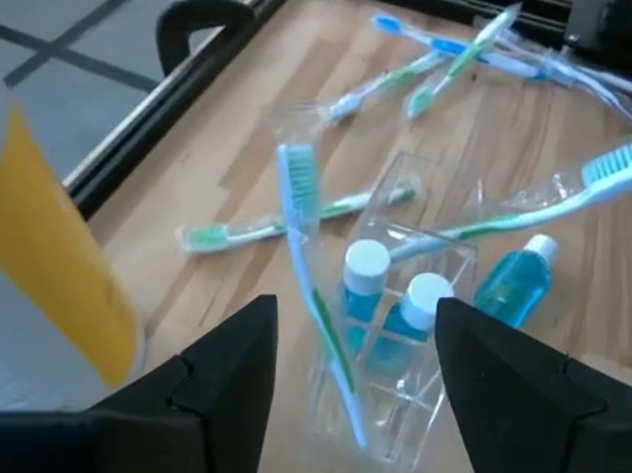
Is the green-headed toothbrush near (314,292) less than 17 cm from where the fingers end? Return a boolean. True
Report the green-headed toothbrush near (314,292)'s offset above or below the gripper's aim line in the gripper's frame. Down by 4.2 cm
